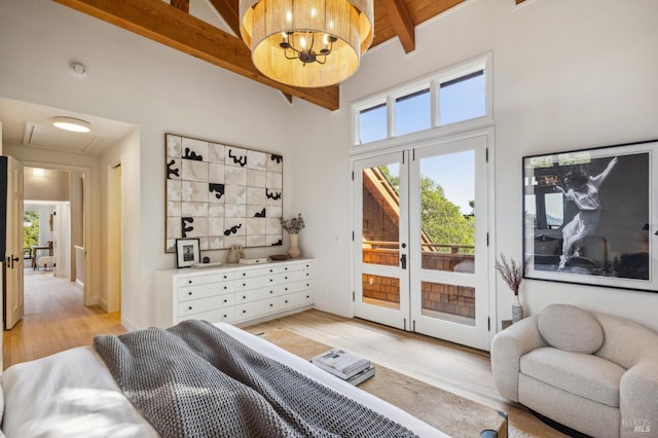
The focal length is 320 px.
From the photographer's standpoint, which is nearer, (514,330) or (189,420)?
(189,420)

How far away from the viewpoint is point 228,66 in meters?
3.41

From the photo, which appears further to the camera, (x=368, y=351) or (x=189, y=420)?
(x=368, y=351)

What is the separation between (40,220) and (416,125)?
44.7 feet

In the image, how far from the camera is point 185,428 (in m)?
1.00

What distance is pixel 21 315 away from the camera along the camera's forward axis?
14.1ft

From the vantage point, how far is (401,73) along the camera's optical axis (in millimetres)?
3904

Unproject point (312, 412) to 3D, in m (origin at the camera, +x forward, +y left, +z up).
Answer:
(1.16, 0.06, -0.71)

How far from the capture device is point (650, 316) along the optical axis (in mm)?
2361

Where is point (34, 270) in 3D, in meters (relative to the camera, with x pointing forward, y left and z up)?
(9.08, 8.47, -1.49)

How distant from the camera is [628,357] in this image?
212 centimetres

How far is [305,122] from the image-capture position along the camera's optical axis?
16.4ft

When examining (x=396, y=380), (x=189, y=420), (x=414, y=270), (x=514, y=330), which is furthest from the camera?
(x=414, y=270)

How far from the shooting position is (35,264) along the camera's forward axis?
9.20m

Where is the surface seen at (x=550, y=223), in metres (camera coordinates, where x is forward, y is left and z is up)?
(2.80, -1.96, -0.04)

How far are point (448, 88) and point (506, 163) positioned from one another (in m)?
1.12

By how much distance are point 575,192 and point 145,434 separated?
328cm

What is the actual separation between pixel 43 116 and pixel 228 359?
352cm

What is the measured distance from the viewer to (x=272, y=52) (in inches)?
76.5

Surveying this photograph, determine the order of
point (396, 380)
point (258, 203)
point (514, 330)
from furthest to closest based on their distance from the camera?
1. point (258, 203)
2. point (514, 330)
3. point (396, 380)

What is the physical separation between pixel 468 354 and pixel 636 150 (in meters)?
2.24

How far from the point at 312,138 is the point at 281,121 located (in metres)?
0.64
